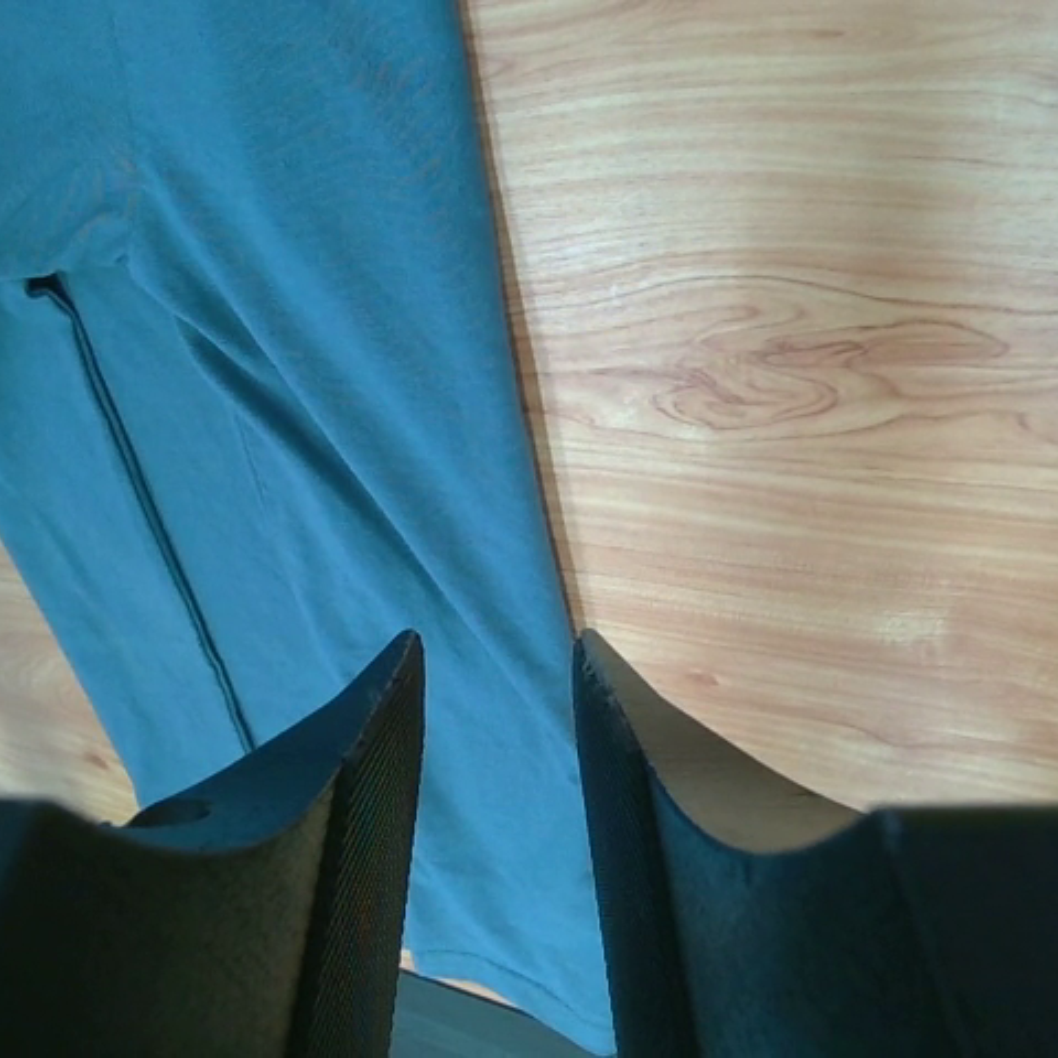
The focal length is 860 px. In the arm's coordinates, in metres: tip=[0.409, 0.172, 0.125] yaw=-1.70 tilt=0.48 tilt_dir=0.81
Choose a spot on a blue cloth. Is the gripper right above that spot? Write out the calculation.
Blue cloth: pixel (239, 435)
Where the gripper would land: (652, 401)
Offset right in the image ≈ -0.138 m
Offset up in the image ≈ -0.035 m
Image right, in the arm's axes = (cos(yaw), sin(yaw)) = (cos(-1.70), sin(-1.70)) = (-0.129, -0.992)
Image up, in the arm's axes = (-sin(yaw), cos(yaw)) = (0.992, -0.129)
Move = offset right × image right + offset up × image up = -0.138 × (-0.129, -0.992) + (-0.035) × (0.992, -0.129) = (-0.017, 0.141) m
New position = tip + move = (0.409, 0.172) + (-0.017, 0.141) = (0.392, 0.313) m
Length of the move = √((-0.017)² + 0.141²) = 0.142 m
Lined up (within 0.02 m)? 0.142 ≥ 0.02, so no
